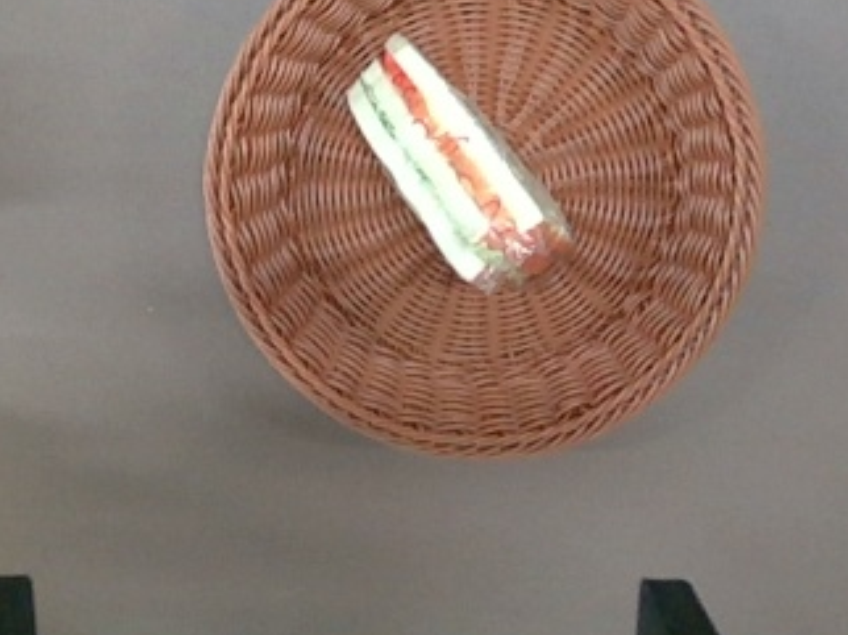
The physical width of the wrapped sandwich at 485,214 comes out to five centimetres.
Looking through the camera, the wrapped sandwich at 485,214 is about forty-seven centimetres away.
